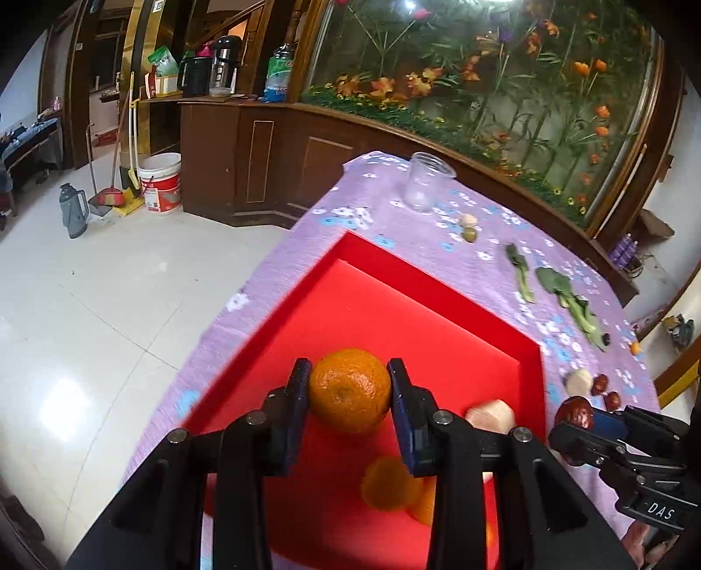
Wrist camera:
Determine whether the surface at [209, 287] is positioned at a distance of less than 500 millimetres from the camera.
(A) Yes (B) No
B
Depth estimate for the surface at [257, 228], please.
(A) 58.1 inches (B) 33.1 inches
A
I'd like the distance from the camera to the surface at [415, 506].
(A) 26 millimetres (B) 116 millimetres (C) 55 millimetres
B
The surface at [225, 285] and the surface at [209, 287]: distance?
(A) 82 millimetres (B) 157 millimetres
A
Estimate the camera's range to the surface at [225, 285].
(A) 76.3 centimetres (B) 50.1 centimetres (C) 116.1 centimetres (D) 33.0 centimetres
C
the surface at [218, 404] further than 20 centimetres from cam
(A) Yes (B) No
B
